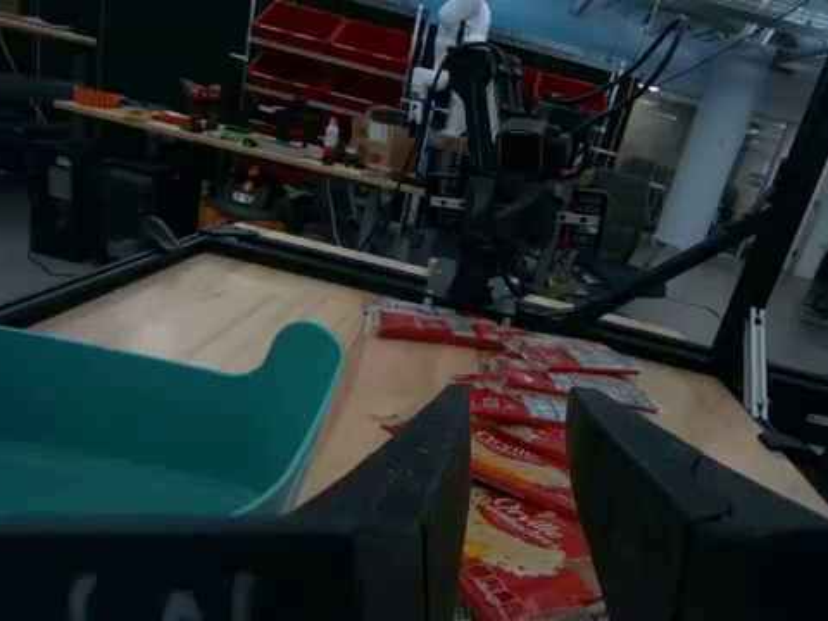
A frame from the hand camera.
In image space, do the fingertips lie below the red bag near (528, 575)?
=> No.
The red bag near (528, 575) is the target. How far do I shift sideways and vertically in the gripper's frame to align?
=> Move the gripper 1.8 centimeters right and 16.4 centimeters down.
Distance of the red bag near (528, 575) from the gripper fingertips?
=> The red bag near (528, 575) is 20.6 centimeters away.
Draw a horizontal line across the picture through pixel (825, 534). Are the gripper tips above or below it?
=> In the picture, the gripper tips are above pixel (825, 534).
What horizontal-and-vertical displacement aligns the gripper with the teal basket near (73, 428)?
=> 24.4 centimeters left and 11.6 centimeters down.
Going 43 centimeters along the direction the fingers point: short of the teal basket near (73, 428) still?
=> No
